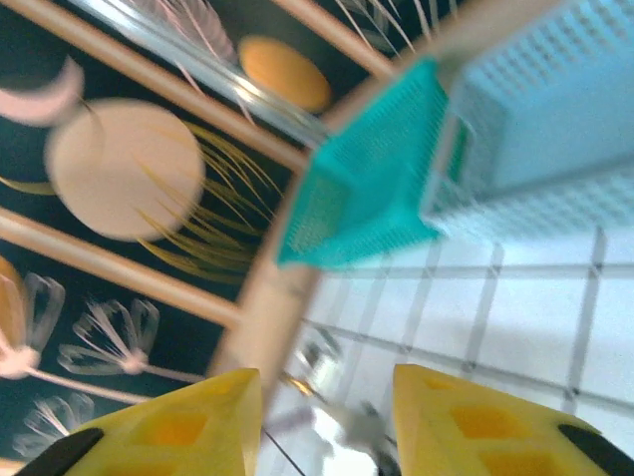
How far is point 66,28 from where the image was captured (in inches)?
27.03

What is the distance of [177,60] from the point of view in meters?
0.753

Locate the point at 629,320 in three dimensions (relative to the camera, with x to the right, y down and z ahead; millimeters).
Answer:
(224, 59, 280)

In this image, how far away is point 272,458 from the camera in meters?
0.624

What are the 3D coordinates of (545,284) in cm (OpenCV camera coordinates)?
(20.4, 4.2, 34.9)

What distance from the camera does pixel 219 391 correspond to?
0.256 ft

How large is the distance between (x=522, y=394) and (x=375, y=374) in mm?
204

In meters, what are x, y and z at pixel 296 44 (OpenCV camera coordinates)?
(-0.034, -0.318, 0.648)

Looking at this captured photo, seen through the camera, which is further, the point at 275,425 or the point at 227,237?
the point at 227,237

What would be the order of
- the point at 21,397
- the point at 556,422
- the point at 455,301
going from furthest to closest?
the point at 21,397, the point at 455,301, the point at 556,422

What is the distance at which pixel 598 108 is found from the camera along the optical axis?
1.242 feet

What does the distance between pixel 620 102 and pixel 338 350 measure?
453 millimetres

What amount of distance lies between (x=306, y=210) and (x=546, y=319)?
0.490 m

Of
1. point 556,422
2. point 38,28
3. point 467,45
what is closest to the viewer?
point 556,422

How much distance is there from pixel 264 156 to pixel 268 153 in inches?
0.45

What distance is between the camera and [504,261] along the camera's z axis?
0.399 meters

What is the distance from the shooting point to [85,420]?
0.651m

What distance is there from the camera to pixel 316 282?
781 mm

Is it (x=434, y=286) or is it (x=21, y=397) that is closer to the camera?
(x=434, y=286)

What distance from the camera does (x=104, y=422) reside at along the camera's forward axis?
0.067m

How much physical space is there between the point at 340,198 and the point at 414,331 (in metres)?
0.374

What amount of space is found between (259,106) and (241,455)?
0.806m

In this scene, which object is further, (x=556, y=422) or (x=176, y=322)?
(x=176, y=322)
